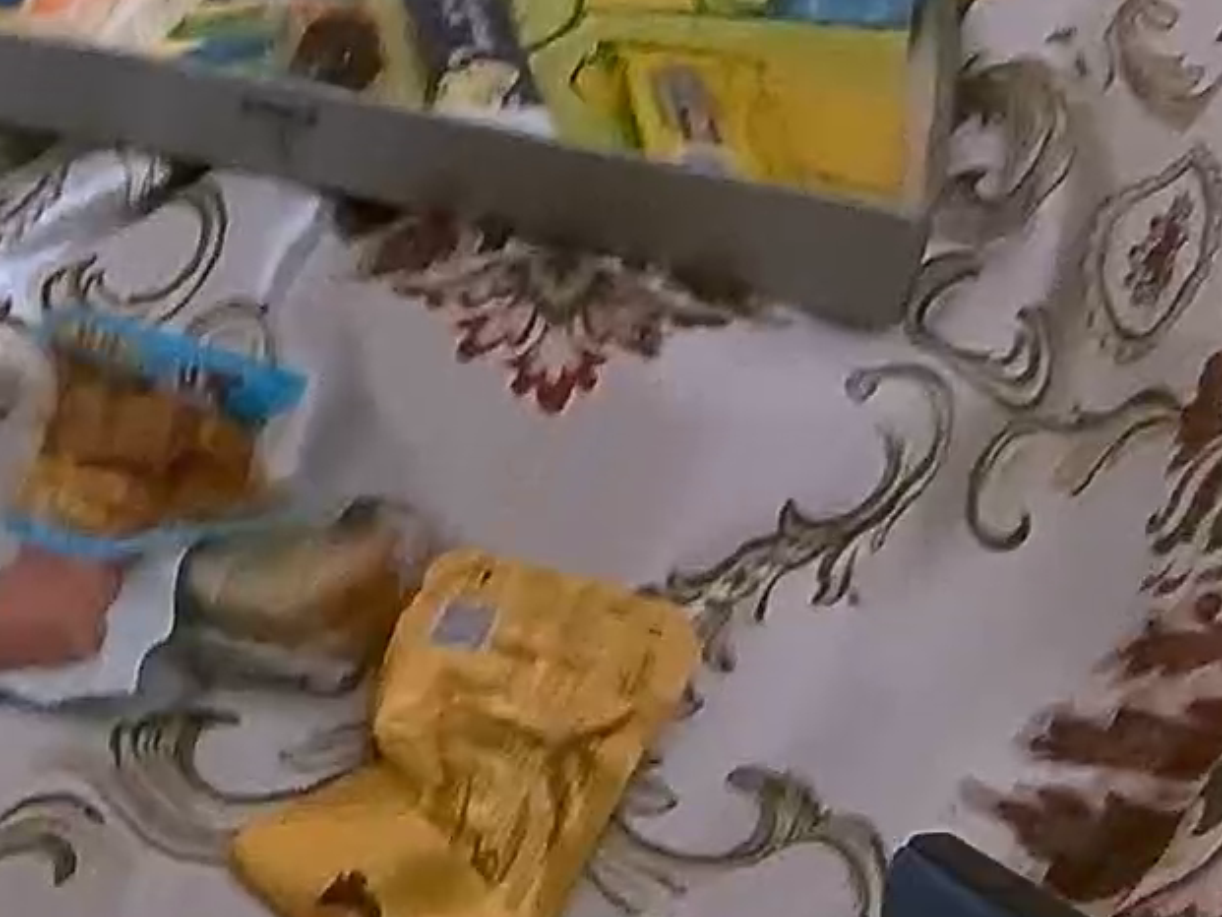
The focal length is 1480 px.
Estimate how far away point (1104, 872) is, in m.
0.242
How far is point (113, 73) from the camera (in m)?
0.419
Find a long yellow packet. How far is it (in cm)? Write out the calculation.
Pixel: (526, 685)
Edges: (379, 697), (591, 849)
Apparent size = √((591 − 379)² + (849 − 697)²) = 261 px
True size ≈ 5.3 cm
Distance from the camera = focal length × true size ÷ apparent size = 1480 × 5.3 ÷ 261 = 30.1 cm
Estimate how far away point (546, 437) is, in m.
0.365
